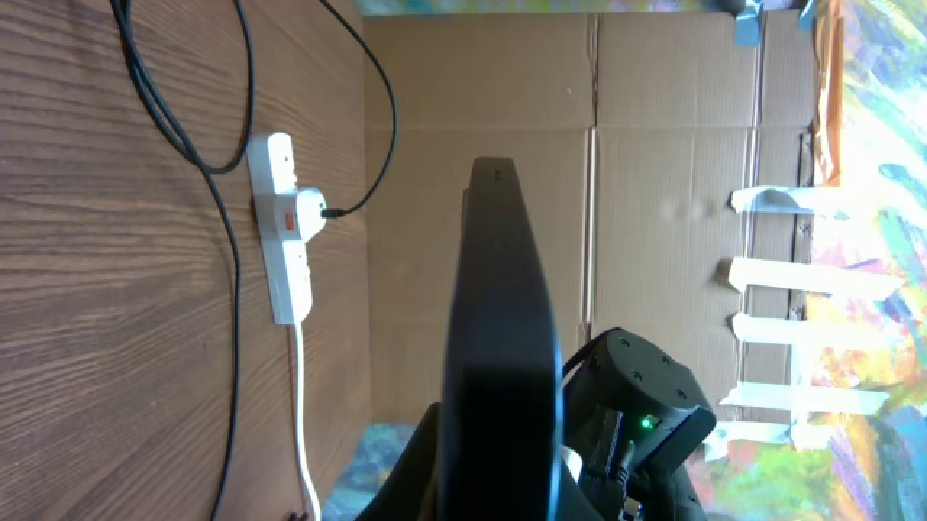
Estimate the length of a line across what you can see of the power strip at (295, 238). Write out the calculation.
Physical size ~ 20.1 cm
Opposite edges: (278, 134), (308, 312)
Size in the image = sqrt((308 - 278)**2 + (312 - 134)**2) = 181 px
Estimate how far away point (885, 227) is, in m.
0.89
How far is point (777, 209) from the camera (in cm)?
89.1
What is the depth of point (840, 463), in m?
0.95
